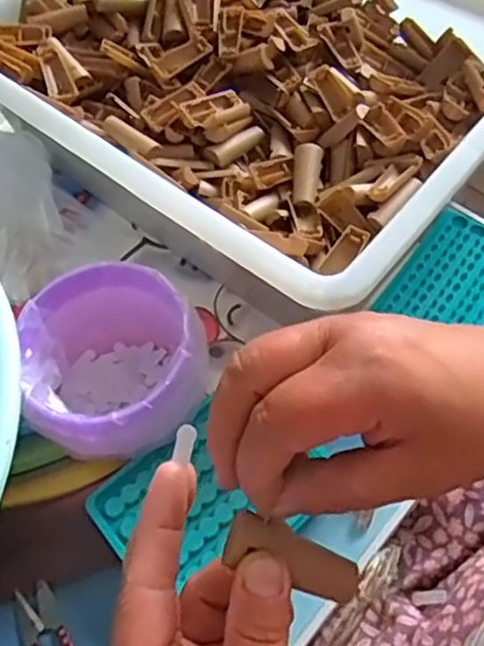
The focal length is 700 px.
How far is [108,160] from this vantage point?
461mm

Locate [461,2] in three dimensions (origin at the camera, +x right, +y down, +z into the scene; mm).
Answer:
(178, -258, 529)

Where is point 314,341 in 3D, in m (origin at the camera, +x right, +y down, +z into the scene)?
(0.027, 0.006, 0.260)

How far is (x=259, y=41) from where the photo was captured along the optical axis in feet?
1.79

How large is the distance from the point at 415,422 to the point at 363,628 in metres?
0.25

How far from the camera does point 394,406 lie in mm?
245

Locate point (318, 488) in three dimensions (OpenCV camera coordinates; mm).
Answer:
(29, 60, 268)

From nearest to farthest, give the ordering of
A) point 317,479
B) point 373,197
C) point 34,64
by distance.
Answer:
point 317,479 < point 373,197 < point 34,64

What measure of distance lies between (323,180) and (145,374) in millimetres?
189

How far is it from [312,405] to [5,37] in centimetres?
44.7

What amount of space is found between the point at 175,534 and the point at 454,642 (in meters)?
0.17

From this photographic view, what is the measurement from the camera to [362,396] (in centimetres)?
24.4

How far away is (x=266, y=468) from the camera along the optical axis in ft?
0.85

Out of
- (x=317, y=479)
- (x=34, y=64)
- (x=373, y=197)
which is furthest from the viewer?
(x=34, y=64)

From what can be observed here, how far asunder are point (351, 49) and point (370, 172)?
133mm

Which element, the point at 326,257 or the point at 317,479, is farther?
the point at 326,257

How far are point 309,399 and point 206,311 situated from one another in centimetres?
29.5

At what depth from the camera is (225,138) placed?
0.52 meters

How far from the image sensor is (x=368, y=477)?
0.858 ft

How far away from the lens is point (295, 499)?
27.1cm

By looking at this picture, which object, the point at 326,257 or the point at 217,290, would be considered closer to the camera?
the point at 326,257

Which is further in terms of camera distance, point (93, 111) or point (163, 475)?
point (93, 111)

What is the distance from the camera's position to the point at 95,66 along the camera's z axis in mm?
556
